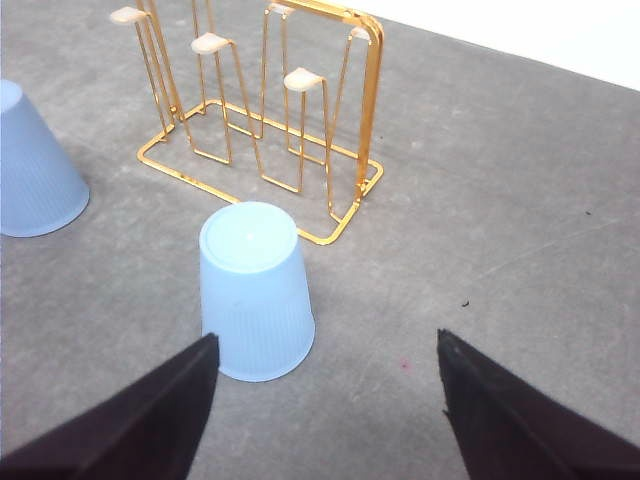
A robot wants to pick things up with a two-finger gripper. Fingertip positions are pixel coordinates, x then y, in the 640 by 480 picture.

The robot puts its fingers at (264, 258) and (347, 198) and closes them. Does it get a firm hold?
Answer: No

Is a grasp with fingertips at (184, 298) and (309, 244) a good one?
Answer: Yes

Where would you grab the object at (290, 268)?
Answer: [[183, 287], [319, 268]]

